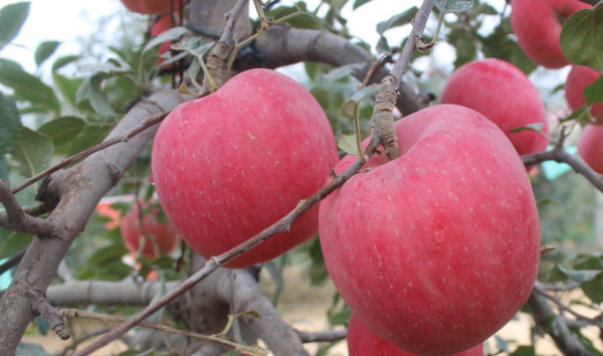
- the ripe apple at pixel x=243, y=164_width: 0.088 meters
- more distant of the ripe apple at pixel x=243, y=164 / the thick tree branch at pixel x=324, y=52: the thick tree branch
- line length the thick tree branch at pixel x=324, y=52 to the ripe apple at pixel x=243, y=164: 0.187 meters
